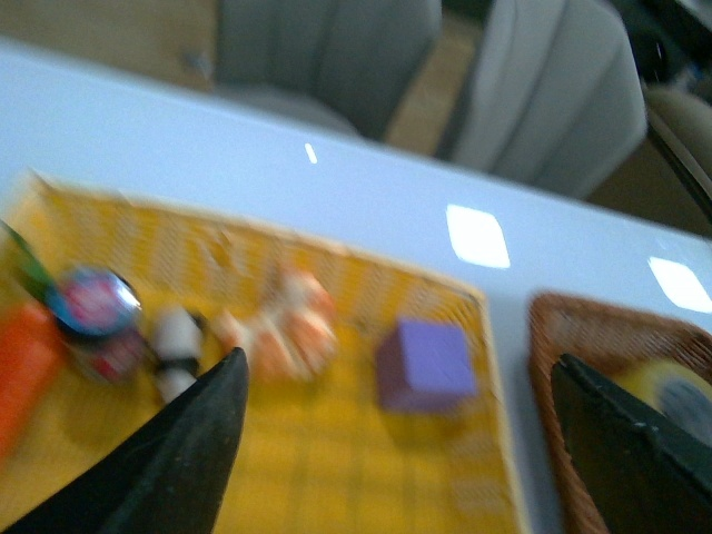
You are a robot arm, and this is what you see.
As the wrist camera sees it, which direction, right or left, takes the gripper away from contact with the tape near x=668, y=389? left
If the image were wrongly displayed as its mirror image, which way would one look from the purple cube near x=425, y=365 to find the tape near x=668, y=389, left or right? left
